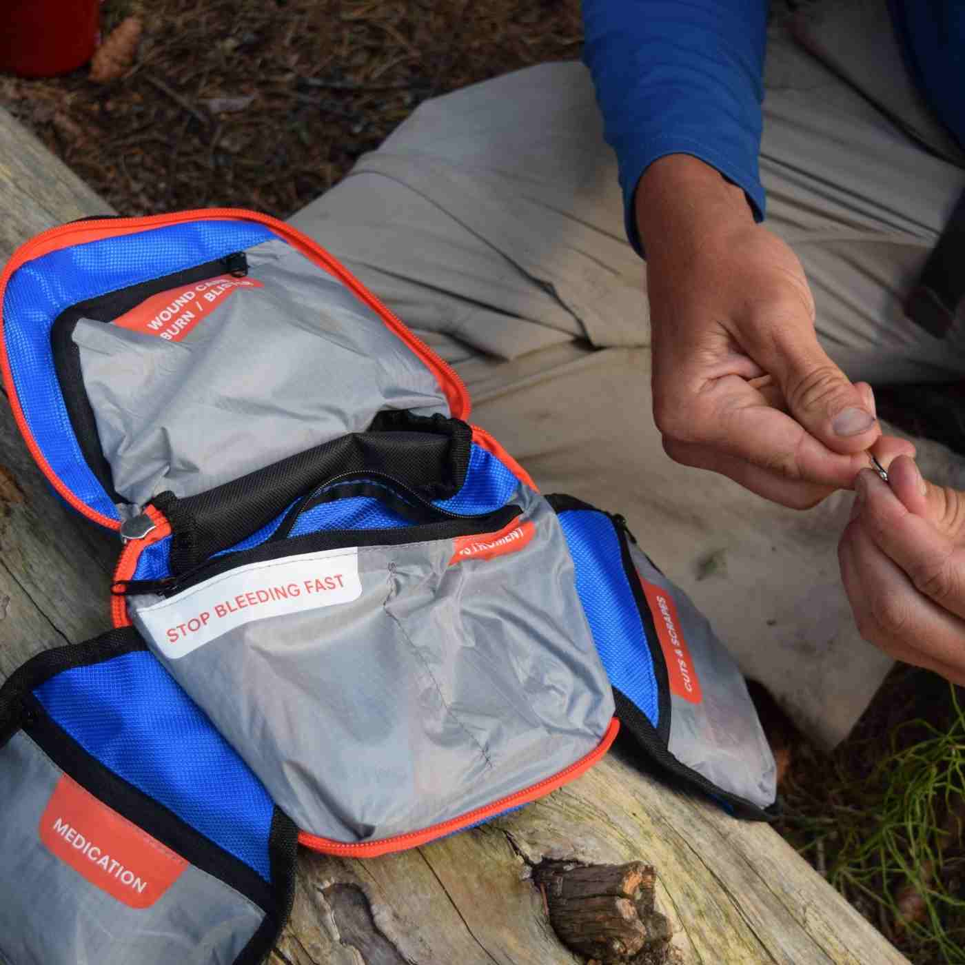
What's the span of the gray nylon pouch seen at (391, 673) along its longest direction?
177 millimetres.
Determine the physical width of the blue sleeve cuff seen at (701, 154).
72 millimetres.
checking depth order, the blue sleeve cuff seen at (701, 154) or the gray nylon pouch seen at (391, 673) nearer the camera?
The gray nylon pouch.
